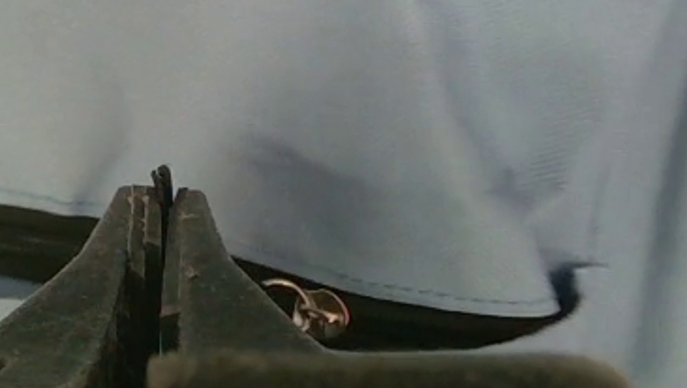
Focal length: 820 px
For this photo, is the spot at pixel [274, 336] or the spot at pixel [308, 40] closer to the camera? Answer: the spot at pixel [274, 336]
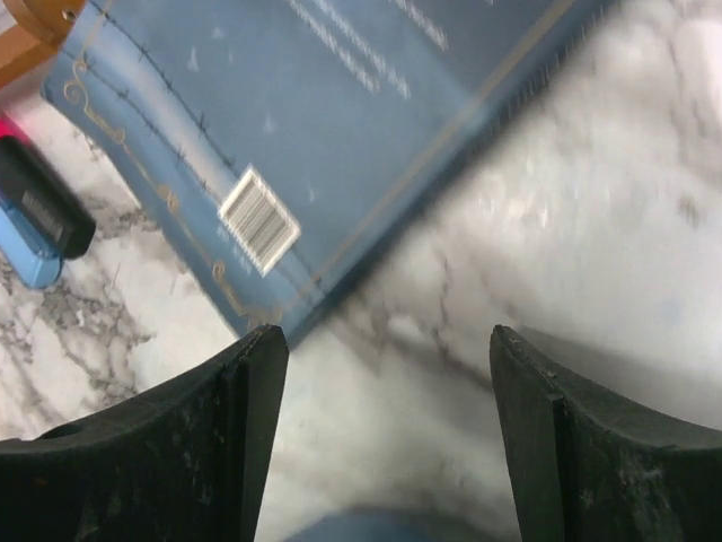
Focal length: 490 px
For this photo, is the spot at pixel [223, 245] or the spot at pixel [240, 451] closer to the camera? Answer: the spot at pixel [240, 451]
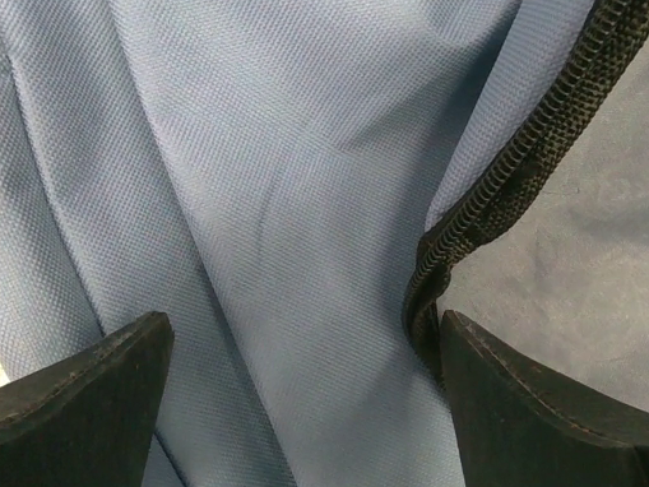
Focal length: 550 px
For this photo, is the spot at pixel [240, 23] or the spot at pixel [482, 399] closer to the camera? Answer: the spot at pixel [482, 399]
